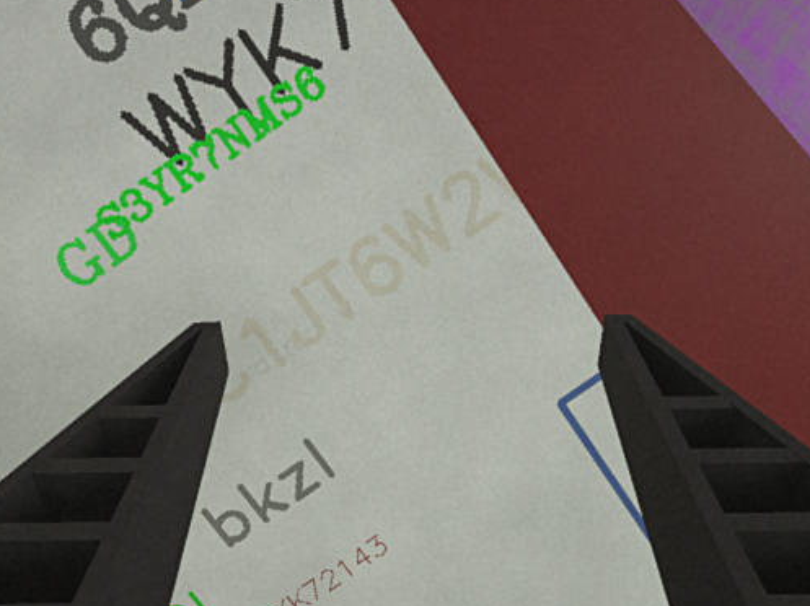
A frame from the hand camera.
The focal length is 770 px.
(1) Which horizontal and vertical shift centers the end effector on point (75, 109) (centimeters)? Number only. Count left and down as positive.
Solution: [+6.3, -1.5]
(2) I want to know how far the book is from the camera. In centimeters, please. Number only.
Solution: 15.1
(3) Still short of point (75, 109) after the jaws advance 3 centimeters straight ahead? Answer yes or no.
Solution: Yes
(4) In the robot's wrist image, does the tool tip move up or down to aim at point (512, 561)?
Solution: down
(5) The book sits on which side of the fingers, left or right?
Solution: left
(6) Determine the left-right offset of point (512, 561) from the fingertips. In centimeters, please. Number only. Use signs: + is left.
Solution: -2.3
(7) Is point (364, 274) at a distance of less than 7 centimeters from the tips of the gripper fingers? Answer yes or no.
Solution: Yes
